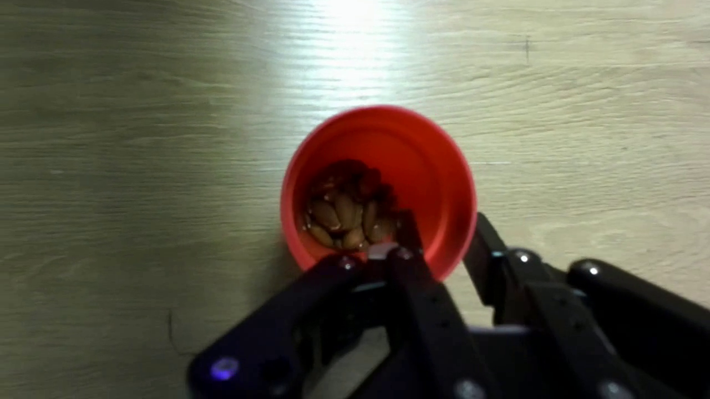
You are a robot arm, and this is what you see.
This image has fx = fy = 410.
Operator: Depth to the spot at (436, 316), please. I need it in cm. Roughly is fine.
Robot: 9 cm, roughly.
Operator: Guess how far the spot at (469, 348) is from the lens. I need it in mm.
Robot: Looks like 80 mm.
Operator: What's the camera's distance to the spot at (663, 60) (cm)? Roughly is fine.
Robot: About 30 cm from the camera.
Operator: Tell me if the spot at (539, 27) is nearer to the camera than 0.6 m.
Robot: yes
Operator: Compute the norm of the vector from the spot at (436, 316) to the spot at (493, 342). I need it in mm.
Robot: ~14 mm
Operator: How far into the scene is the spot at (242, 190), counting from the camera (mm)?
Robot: Roughly 245 mm from the viewpoint.
